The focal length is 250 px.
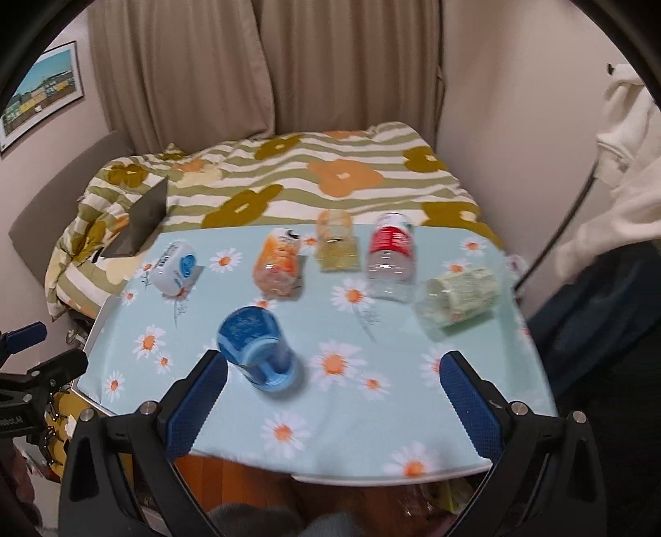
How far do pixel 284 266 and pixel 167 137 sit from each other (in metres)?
1.771

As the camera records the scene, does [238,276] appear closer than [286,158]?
Yes

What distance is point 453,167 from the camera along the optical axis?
3.749ft

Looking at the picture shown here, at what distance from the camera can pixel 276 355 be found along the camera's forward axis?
9.19 inches

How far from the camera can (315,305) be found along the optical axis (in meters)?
0.350

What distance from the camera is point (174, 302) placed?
36.2 cm

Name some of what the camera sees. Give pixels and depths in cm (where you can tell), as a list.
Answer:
- white bottle [173, 268]: 34.2 cm
- daisy tablecloth [372, 417]: 25.0 cm
- blue cup [260, 350]

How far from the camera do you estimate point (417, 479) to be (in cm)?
19.5

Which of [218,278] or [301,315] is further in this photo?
[218,278]

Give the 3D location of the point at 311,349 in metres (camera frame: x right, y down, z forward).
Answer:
(-0.024, 0.084, 0.308)

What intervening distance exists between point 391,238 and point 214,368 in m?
0.293

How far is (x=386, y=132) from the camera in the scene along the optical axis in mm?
1180

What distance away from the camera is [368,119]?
136.9cm

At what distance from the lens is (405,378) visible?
0.276 m

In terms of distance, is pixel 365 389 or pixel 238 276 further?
pixel 238 276

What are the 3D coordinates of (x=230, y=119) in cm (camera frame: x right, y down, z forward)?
(-61.1, -98.0, 122.4)

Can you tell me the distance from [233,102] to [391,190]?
1111 millimetres

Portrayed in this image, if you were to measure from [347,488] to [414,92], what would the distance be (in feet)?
6.485
